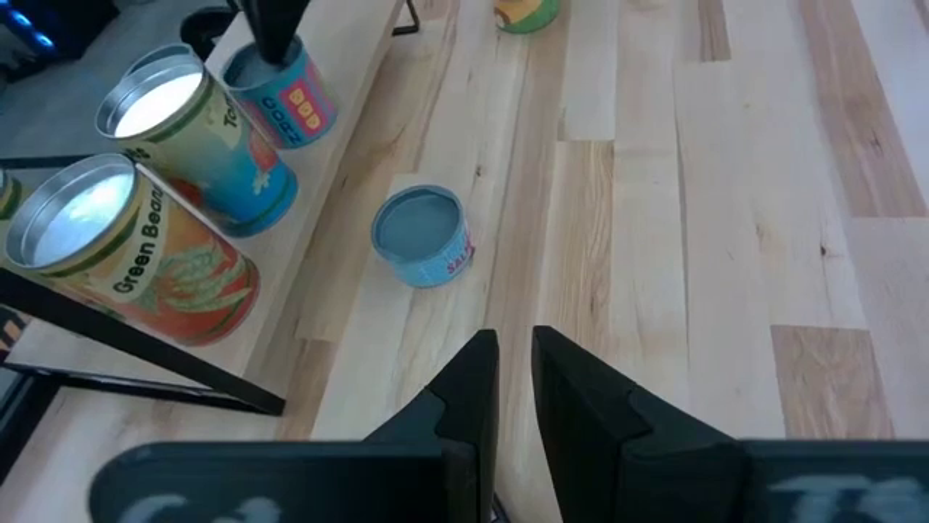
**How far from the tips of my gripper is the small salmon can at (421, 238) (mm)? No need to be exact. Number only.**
221

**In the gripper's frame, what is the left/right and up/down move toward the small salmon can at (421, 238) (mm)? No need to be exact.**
43 left; 37 down

